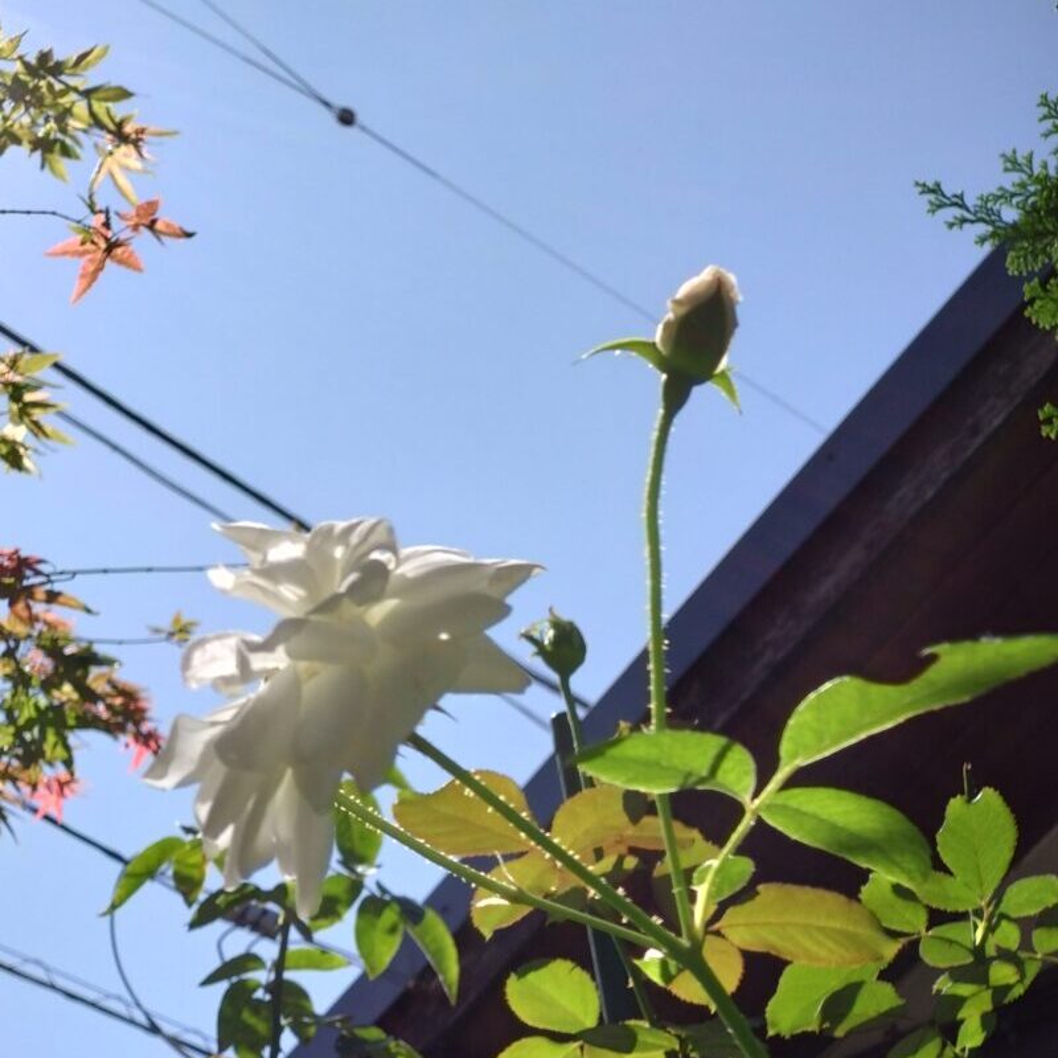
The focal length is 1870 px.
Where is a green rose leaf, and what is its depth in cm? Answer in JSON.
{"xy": [808, 927], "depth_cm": 56.8}
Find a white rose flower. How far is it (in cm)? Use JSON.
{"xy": [327, 681], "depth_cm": 49.9}
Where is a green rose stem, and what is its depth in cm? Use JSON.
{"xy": [655, 620], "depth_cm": 51.7}
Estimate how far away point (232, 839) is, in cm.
50.4
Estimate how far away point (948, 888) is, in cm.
61.1
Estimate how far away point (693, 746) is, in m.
0.47
